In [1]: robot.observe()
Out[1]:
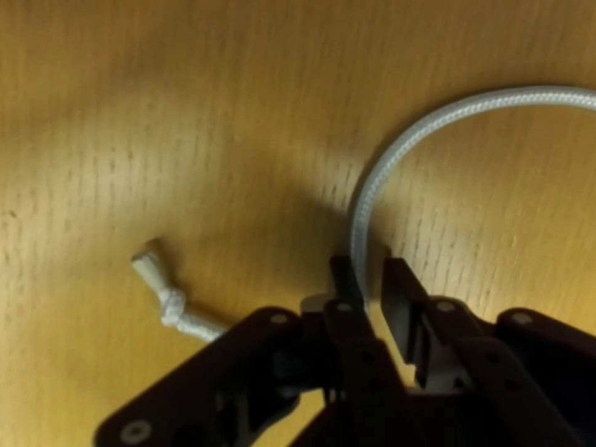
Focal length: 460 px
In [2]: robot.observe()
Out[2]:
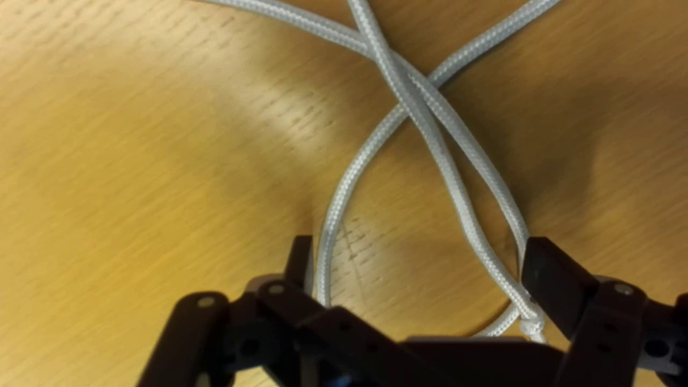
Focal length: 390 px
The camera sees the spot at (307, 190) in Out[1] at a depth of 6 inches.
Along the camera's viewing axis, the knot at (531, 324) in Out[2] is 7 inches out.
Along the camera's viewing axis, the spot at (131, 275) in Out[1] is 6 inches out.
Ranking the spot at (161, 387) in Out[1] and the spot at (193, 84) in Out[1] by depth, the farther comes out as the spot at (193, 84) in Out[1].
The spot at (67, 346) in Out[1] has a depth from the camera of 6 inches.
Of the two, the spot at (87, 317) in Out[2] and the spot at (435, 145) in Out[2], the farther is the spot at (87, 317) in Out[2].
